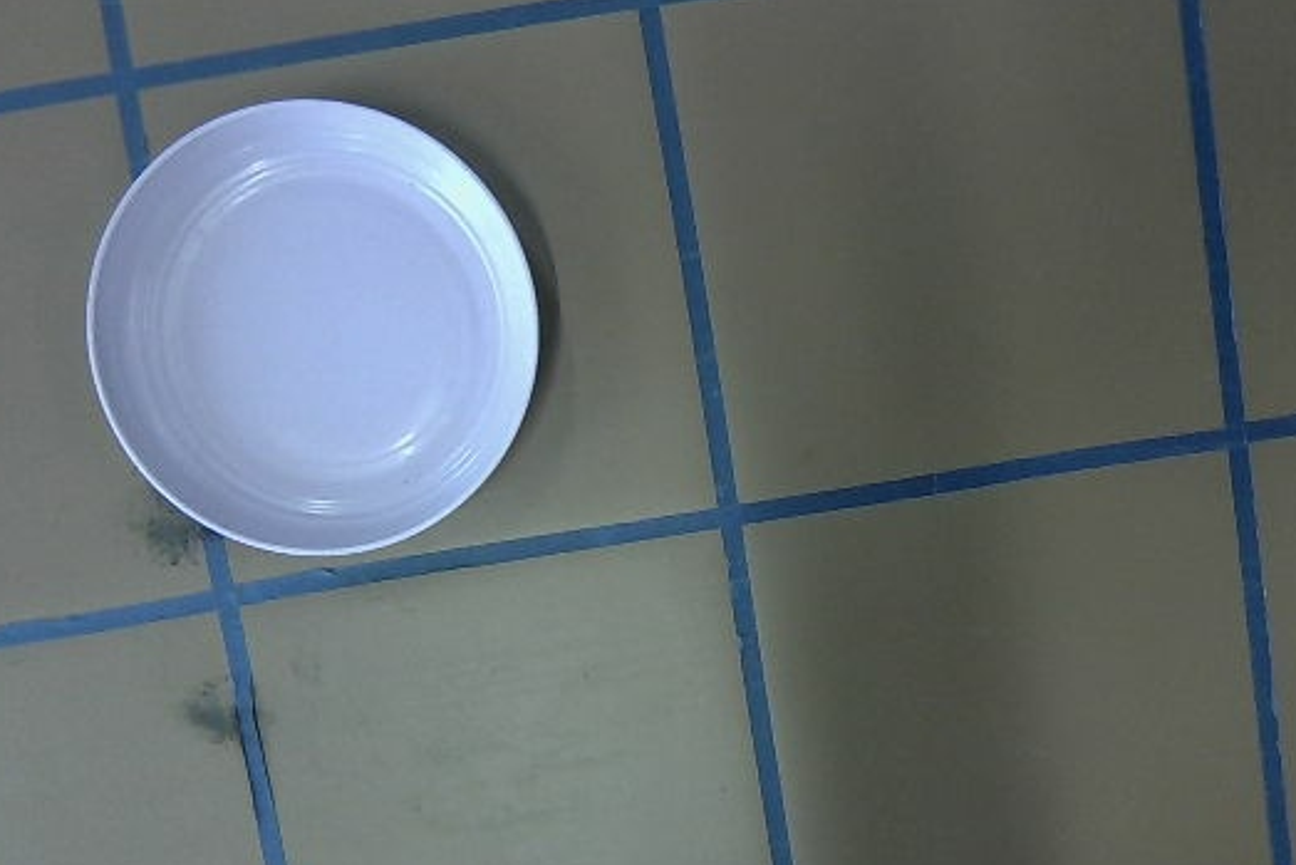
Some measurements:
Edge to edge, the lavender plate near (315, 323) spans 0.20 metres.
